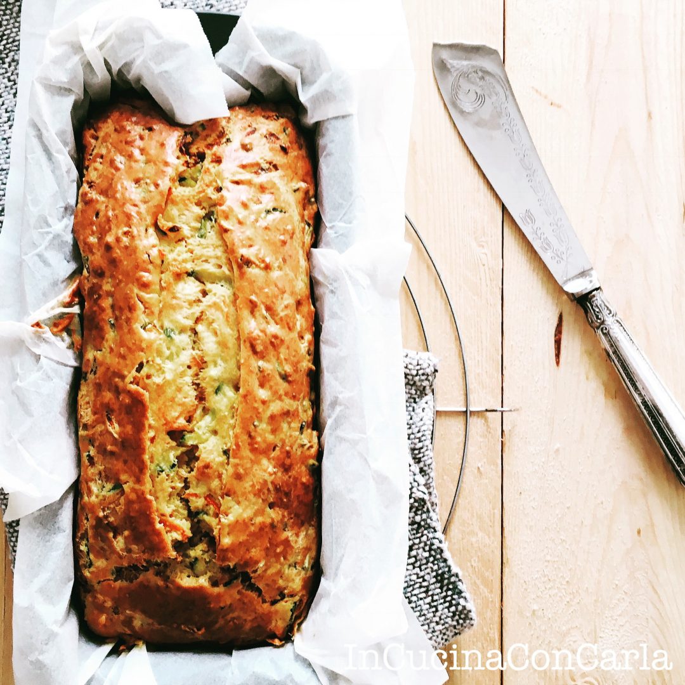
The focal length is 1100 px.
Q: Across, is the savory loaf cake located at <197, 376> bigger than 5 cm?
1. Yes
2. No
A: 1
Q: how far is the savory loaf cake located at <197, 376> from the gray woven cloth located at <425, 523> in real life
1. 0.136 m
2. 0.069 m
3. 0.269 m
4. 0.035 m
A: 1
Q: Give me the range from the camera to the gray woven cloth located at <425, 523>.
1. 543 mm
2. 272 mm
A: 1
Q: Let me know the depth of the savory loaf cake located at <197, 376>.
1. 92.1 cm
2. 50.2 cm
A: 2
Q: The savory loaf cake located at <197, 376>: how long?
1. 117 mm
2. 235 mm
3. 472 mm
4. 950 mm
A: 2
